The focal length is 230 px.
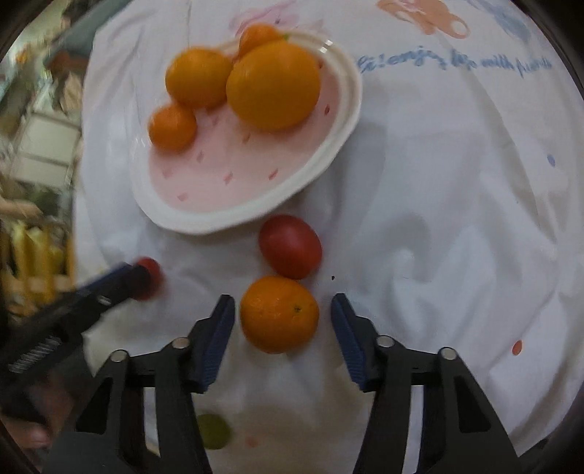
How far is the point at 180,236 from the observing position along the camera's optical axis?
0.519 ft

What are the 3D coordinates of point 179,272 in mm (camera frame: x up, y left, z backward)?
(-23, 79, -158)

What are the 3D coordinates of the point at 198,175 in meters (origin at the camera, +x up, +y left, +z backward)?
(0.054, 0.067, -0.164)

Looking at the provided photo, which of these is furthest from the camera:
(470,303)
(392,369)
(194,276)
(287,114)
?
(194,276)

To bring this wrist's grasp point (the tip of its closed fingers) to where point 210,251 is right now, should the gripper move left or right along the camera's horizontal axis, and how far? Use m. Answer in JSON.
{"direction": "left", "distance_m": 0.051}

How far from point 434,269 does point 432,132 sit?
8.0cm

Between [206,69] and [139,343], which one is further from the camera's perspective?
[139,343]

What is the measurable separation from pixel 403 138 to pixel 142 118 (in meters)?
0.254

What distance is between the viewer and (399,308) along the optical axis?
0.104 m

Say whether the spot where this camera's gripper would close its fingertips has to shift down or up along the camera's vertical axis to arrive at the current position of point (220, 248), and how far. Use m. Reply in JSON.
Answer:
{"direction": "up", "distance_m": 0.033}

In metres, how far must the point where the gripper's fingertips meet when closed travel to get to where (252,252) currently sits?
0.038

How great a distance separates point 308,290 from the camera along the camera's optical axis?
0.127m

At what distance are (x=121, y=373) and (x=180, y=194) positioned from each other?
13.6 centimetres

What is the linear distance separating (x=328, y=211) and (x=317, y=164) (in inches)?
1.13

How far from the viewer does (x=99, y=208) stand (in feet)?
0.603

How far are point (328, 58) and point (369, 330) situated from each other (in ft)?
0.570

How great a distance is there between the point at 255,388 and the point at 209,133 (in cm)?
20.0

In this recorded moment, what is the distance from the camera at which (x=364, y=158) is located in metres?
0.116

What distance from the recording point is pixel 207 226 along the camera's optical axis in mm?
124

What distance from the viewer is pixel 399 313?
4.08 inches

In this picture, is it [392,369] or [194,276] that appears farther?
[194,276]

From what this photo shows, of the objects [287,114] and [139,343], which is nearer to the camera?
[287,114]

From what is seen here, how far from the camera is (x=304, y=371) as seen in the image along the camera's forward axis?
11.8 cm

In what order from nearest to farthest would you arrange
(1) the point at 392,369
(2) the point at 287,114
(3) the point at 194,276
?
(1) the point at 392,369
(2) the point at 287,114
(3) the point at 194,276

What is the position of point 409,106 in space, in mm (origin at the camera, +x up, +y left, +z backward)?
(84, -77, -104)

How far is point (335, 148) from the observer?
0.106 metres

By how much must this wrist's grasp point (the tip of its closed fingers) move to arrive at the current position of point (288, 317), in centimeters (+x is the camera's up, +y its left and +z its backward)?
(0.0, -0.1, 2.5)
